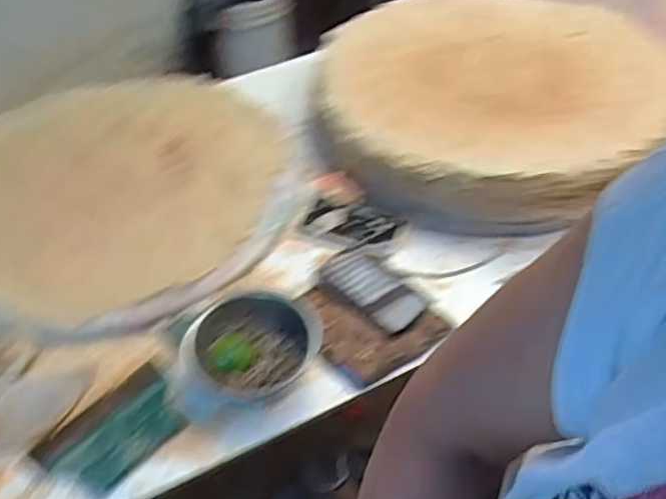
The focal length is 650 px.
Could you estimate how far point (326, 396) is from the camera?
0.815 m

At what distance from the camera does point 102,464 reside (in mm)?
770

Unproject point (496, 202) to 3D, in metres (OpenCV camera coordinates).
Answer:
(0.242, -0.070, 0.961)

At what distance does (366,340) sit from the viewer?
0.866 meters

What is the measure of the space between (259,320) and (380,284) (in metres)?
0.192

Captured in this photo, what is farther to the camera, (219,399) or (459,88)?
(459,88)

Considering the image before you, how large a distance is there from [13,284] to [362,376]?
0.647 metres

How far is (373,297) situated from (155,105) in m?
0.597

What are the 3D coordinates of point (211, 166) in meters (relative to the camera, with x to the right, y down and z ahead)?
(-0.208, -0.143, 1.124)

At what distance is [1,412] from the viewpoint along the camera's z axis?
2.676 ft

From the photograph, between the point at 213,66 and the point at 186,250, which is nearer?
the point at 186,250

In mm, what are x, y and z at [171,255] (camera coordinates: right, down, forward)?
(-273, 10, 1104)

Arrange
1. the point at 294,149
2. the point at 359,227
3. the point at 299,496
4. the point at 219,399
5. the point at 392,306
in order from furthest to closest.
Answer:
1. the point at 299,496
2. the point at 294,149
3. the point at 359,227
4. the point at 392,306
5. the point at 219,399

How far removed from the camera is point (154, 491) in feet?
2.443

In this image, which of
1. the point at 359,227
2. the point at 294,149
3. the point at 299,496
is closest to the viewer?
the point at 359,227

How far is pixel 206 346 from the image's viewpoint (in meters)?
0.835

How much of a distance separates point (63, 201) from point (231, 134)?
0.310m

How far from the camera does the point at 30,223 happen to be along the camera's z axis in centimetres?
107.9

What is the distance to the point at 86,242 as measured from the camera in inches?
43.28

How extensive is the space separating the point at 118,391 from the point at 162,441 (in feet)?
0.334

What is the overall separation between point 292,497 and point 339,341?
2.039 ft

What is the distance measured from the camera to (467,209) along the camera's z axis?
97.9cm

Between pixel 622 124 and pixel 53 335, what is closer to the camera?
pixel 53 335
